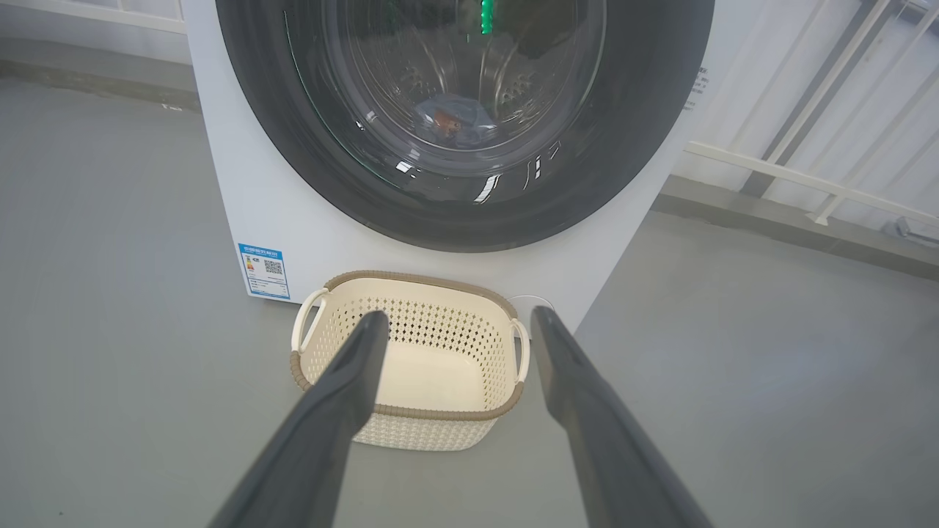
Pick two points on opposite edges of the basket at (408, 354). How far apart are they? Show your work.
Physical size: about 22.3 cm
Endpoints: (396, 447), (420, 276)
Size in pixels = sqrt((420 - 396)^2 + (447 - 276)^2) = 173 px
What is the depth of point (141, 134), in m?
0.84
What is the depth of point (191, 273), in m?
0.59
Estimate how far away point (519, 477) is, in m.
0.46
